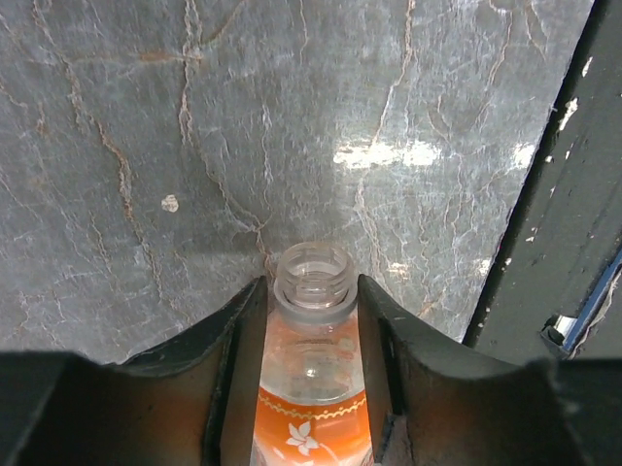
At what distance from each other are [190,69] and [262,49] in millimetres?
25

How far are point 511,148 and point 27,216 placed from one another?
195mm

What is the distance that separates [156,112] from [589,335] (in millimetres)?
254

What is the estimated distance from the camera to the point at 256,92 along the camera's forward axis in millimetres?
133

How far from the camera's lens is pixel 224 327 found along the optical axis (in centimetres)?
9.7

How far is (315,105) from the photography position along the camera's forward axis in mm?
138

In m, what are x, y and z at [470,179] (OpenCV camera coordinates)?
(0.066, -0.024, 0.162)

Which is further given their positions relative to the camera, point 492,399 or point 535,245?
point 535,245

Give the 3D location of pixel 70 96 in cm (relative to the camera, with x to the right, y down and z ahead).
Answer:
(-8.2, -4.6, 12.6)

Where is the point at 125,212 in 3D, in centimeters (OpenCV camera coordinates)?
(-7.6, -0.9, 15.0)

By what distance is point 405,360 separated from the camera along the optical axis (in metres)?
0.08

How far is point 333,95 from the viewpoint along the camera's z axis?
137mm

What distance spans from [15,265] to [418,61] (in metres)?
0.18

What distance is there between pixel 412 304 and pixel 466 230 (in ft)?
0.15

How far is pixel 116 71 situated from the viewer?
0.407 feet

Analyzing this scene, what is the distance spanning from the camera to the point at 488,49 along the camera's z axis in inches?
5.33

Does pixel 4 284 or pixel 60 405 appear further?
pixel 4 284

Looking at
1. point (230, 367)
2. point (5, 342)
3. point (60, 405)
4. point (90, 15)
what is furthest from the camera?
point (5, 342)

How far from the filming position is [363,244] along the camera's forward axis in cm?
17.3

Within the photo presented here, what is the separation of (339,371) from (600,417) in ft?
0.38

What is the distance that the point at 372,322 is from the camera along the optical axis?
0.374 feet

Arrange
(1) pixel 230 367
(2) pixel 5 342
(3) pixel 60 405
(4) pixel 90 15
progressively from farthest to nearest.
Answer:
1. (2) pixel 5 342
2. (4) pixel 90 15
3. (1) pixel 230 367
4. (3) pixel 60 405
